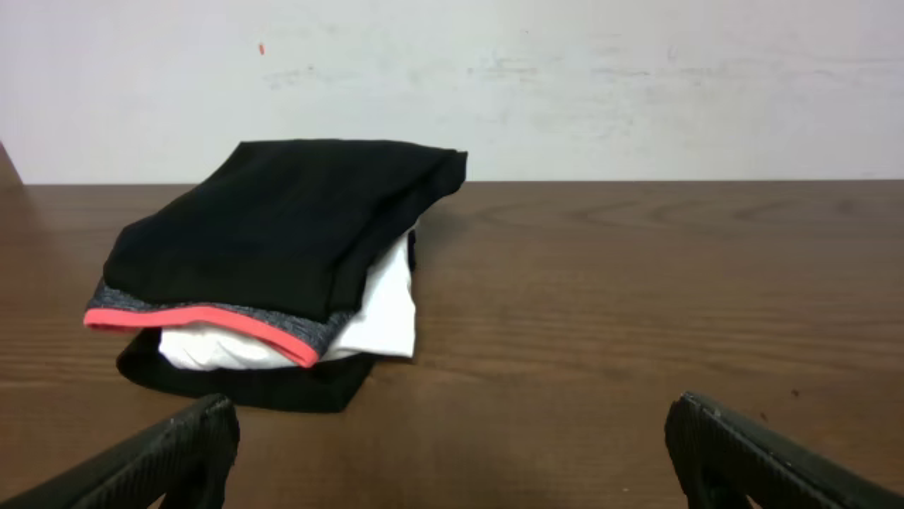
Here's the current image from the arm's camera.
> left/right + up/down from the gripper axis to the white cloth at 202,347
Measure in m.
0.161 metres left / 0.109 metres down
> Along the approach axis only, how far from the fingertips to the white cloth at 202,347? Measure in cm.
16.5 centimetres
